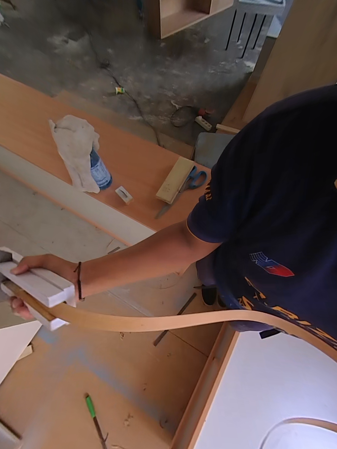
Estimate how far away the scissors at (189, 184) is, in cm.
53.4
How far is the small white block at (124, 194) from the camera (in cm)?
53.1
